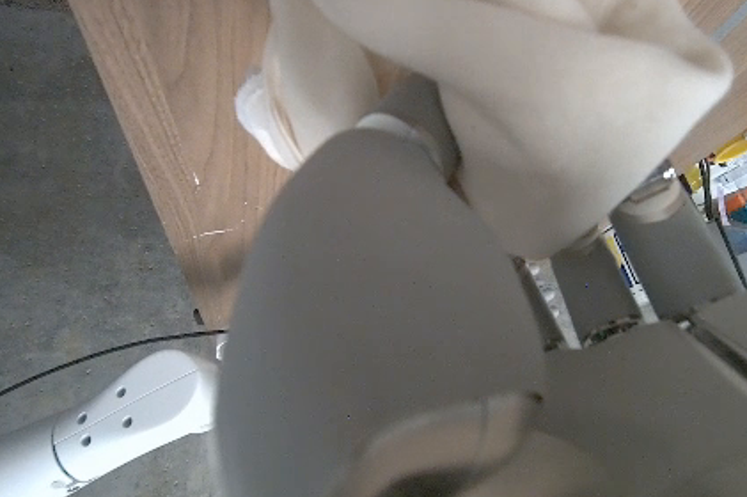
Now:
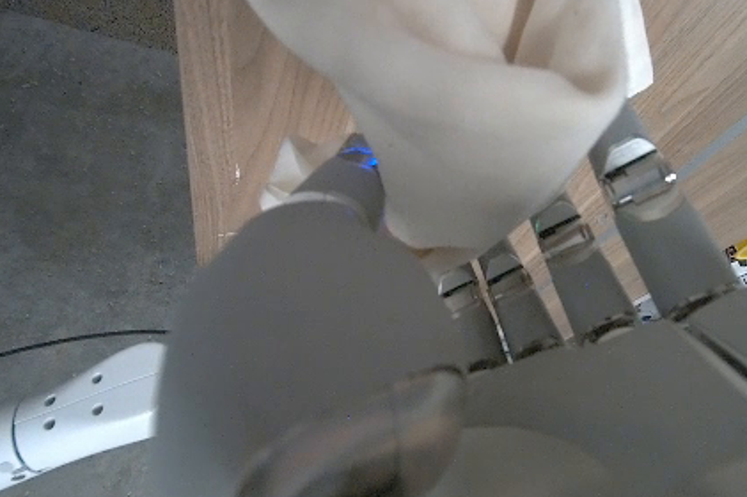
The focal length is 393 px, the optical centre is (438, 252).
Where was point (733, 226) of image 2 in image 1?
[712, 134]
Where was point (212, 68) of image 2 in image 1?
[142, 89]
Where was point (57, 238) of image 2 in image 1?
[35, 242]
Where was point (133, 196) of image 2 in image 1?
[101, 185]
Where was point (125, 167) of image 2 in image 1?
[84, 156]
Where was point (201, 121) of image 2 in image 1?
[145, 140]
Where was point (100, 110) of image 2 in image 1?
[42, 97]
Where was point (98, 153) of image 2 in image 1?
[52, 145]
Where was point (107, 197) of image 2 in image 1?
[74, 191]
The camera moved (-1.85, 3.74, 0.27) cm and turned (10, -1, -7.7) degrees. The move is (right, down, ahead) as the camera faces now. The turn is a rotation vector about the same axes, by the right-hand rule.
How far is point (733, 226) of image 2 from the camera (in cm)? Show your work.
Match in image 1: (712, 134)
Lens distortion: small, but non-square pixels can throw off triangulation
Depth ~ 56.5 cm
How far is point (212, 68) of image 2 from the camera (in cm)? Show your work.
Match in image 1: (142, 89)
Lens distortion: small, but non-square pixels can throw off triangulation
Depth ~ 24.8 cm
